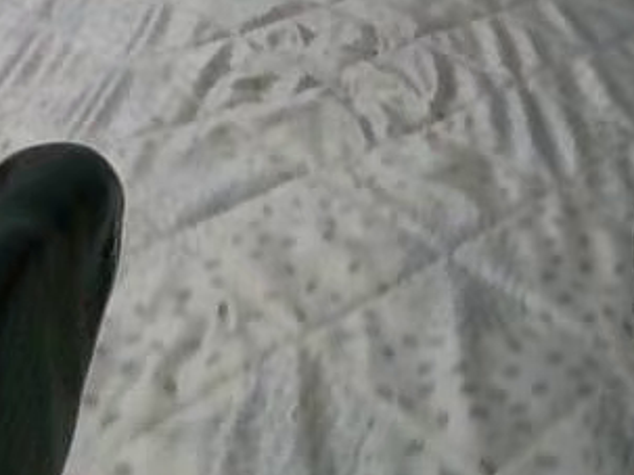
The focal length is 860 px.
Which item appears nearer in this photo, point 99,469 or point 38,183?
point 38,183

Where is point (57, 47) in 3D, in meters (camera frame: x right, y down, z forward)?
(-0.190, -0.139, 0.614)

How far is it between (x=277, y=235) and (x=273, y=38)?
24.9 centimetres

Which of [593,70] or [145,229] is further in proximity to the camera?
[593,70]

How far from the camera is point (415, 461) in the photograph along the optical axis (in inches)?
13.03

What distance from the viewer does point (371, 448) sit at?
0.335 metres

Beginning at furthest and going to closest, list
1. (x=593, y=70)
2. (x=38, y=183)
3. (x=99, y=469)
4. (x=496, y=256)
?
(x=593, y=70), (x=496, y=256), (x=99, y=469), (x=38, y=183)

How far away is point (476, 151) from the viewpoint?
1.690 ft

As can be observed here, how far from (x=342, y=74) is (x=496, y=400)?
306mm

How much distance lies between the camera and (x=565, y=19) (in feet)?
2.271

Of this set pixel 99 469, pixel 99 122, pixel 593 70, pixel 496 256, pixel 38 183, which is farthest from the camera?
pixel 593 70

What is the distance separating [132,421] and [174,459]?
0.083ft

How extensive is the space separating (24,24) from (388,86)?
0.290m

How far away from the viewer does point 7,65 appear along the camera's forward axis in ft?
1.924

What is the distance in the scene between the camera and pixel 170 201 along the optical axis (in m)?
0.461

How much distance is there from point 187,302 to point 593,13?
48.3 centimetres

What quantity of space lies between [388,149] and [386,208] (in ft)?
0.211

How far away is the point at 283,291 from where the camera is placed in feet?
1.329

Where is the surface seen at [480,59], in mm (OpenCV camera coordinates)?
(122, -132, 623)

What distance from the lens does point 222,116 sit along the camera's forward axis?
1.766 ft

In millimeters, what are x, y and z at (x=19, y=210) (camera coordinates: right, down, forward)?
(-28, -3, 82)

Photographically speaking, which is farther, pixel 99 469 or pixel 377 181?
pixel 377 181

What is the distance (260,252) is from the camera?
0.428m
